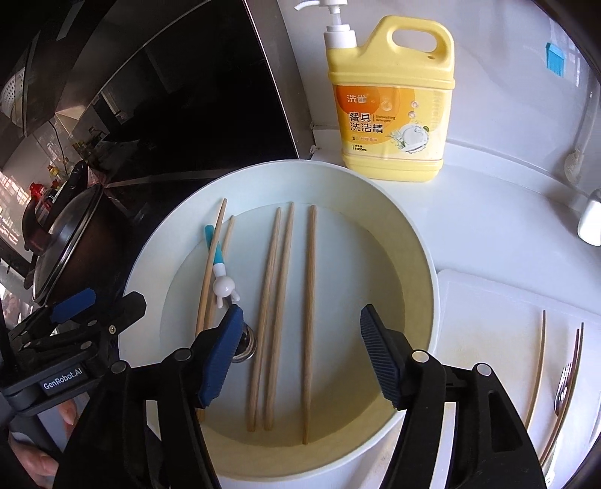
Q1. Is distance camera to the spot at x=290, y=183 smaller than 10 centimeters?
A1. No.

Q2. What distance separates the spot at x=479, y=250 from the spot at x=354, y=210 (centimetres)? Reply in plain English.
A2. Roughly 15.7 centimeters.

Q3. Please estimate how far the spot at x=318, y=185 lies from the spot at x=290, y=183. Use centimetres. Reply in plain English.
A3. It comes to 3.3 centimeters.

Q4. Tell me the distance between the camera and the spot at x=251, y=248. Use centimetres. Reply in plain English.
A4. Somewhere near 25.0 centimeters.

